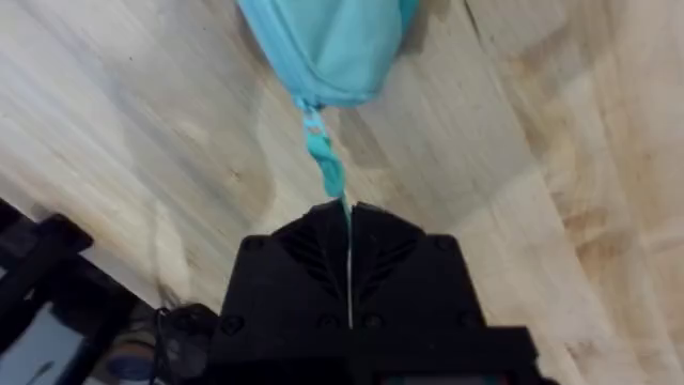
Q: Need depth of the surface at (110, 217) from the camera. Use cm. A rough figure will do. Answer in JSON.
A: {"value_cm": 38}
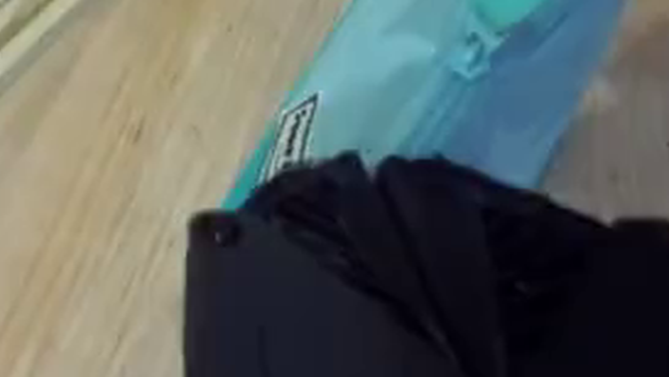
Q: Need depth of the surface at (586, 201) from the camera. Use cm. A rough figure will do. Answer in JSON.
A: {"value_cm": 34}
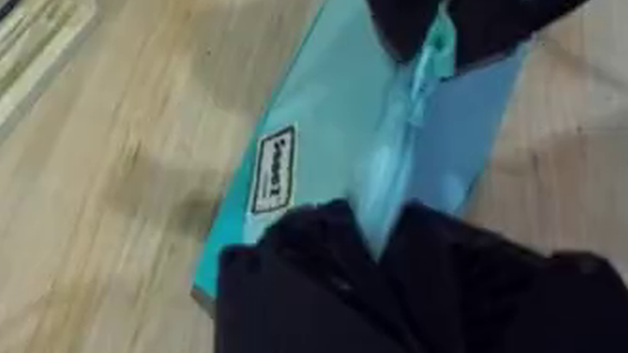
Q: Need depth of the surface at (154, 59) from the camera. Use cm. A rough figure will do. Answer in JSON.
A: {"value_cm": 33}
